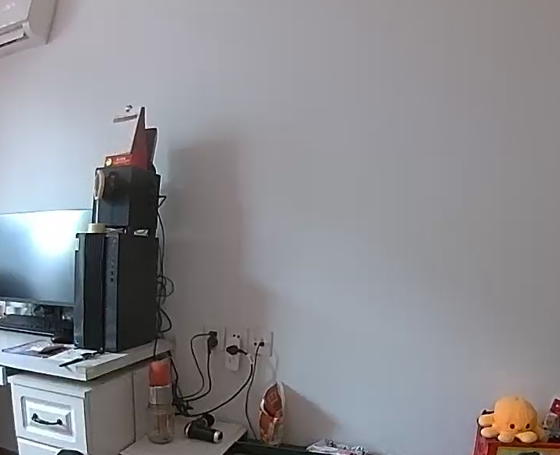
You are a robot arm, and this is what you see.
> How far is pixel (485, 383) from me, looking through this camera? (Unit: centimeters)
It's about 142 cm away.
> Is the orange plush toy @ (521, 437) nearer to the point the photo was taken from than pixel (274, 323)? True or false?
true
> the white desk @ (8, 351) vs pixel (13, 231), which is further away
It would be pixel (13, 231).
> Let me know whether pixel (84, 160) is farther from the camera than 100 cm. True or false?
true
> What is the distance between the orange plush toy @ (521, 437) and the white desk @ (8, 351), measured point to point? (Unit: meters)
Estimated: 1.56 m.
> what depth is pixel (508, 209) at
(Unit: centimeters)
About 147 cm.
